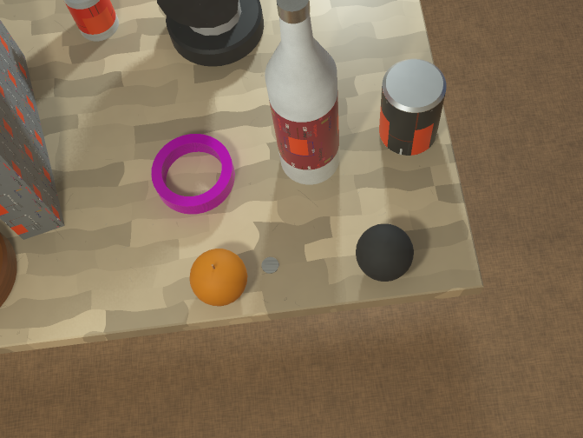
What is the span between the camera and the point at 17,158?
2.659 ft

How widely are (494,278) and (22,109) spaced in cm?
110.0

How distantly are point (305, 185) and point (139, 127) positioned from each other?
9.47 inches

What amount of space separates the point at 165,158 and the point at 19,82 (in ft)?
0.715

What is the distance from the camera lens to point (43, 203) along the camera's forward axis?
0.857 metres

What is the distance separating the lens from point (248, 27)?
978 millimetres

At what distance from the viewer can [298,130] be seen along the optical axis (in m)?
0.796

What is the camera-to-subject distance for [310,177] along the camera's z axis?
0.897 meters

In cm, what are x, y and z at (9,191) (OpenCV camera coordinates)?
(-31.4, -3.0, 81.2)

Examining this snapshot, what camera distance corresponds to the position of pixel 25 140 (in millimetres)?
872

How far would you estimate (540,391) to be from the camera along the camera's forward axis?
4.986 ft

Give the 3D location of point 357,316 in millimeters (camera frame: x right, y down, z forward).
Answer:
(146, 218, 1616)

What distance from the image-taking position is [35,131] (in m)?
0.934

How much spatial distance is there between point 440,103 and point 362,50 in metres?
0.202

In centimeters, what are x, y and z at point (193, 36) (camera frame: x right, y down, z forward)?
(-13.2, -24.6, 97.9)

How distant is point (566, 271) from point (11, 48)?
1235 mm

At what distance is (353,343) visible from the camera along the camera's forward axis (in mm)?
1592
